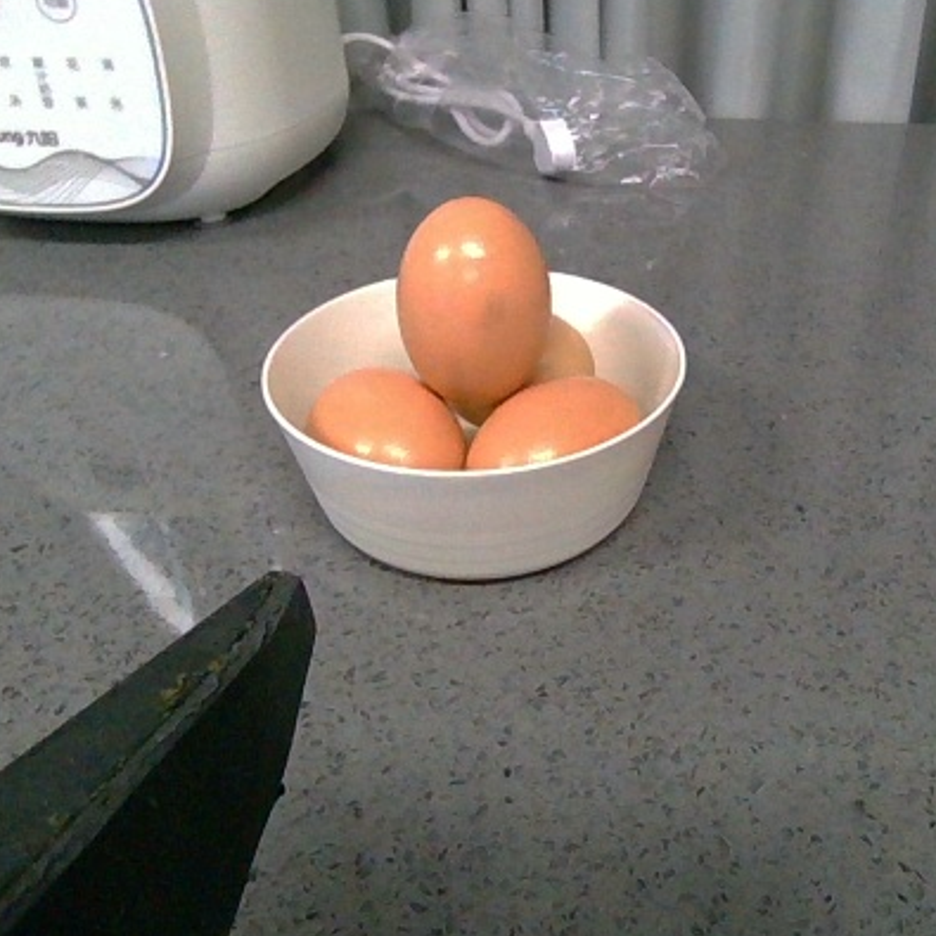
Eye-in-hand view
Tap the orange-brown egg located at (375, 413) on its right side, camera view. Does the orange-brown egg located at (375, 413) end up closer or farther, relative to the white rice cooker?
closer
Imagine a barrier running down the left edge of the frame. Which would be nearer to it sideways, the orange-brown egg located at (375, 413) or the white rice cooker?
the white rice cooker
If this scene were split into depth-ordered layers for compositing, would the layer for the white rice cooker sit above the layer for the orange-brown egg located at (375, 413)?
no
